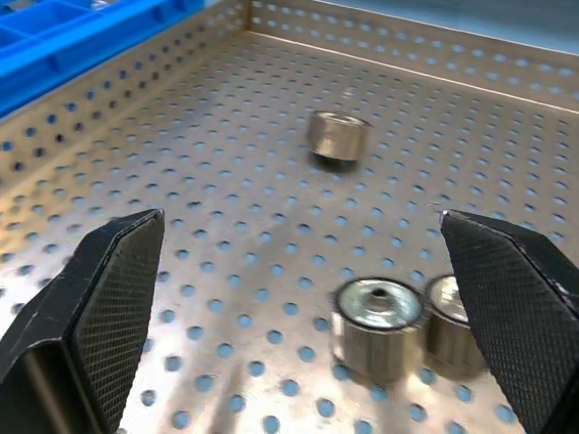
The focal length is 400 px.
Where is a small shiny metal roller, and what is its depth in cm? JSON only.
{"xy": [377, 315], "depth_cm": 14.6}
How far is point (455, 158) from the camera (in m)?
0.245
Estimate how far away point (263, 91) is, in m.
0.302
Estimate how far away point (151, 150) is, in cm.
25.3
